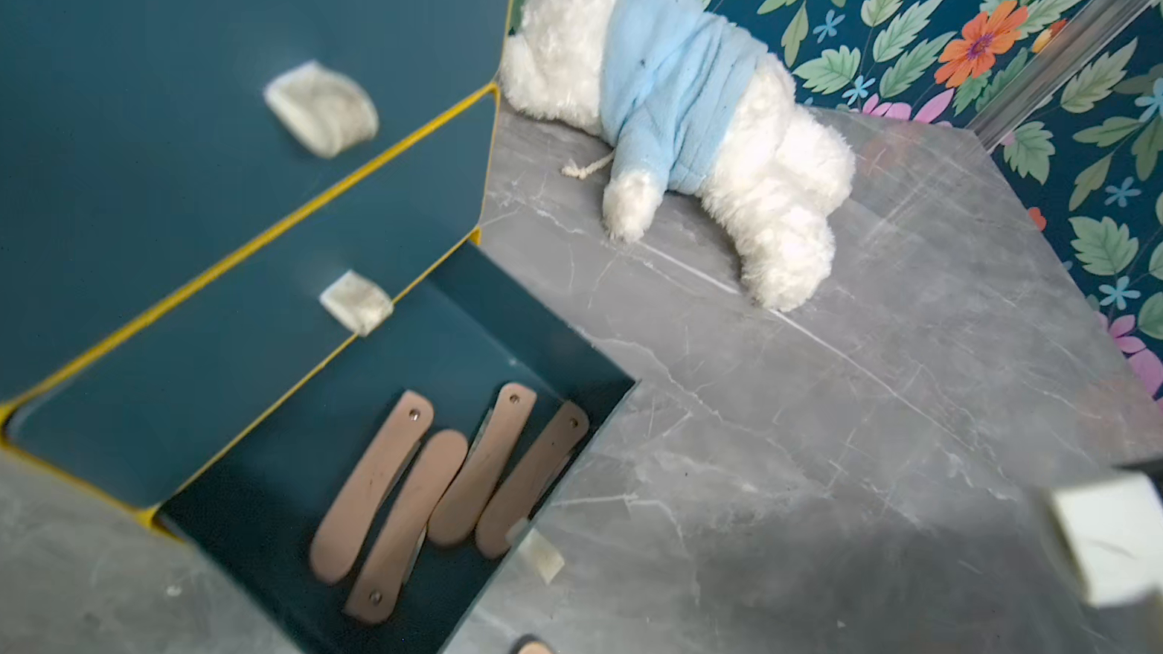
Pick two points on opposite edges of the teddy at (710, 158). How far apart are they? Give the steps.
Actual span ≈ 28.7 cm
Edges: (524, 6), (832, 258)
Span in the image = sqrt((832 - 524)^2 + (258 - 6)^2) = 398 px
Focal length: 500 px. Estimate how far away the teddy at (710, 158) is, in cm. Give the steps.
Depth = focal length * actual span / span in the image = 500 * 28.7 / 398 = 36.1 cm
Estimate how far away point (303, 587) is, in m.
0.243
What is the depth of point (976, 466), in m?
0.398
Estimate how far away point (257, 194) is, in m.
0.133
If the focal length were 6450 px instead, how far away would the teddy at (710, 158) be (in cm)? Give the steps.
Depth = focal length * actual span / span in the image = 6450 * 28.7 / 398 = 465.1 cm
